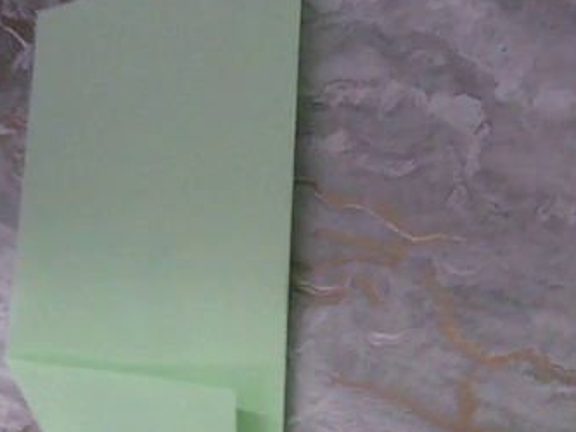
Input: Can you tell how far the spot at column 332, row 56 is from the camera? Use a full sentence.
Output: From the lens, the spot at column 332, row 56 is about 15.7 cm away.
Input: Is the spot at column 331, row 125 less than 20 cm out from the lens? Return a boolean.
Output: true
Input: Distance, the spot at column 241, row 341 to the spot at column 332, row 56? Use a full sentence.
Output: The real-world distance between the spot at column 241, row 341 and the spot at column 332, row 56 is approximately 6.9 cm.
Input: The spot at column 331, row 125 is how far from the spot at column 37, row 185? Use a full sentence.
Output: A string stretched from the spot at column 37, row 185 to the spot at column 331, row 125 would measure 9.7 cm.
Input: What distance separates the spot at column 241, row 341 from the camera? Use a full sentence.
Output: The z-distance from the camera to the spot at column 241, row 341 is 15.8 cm.
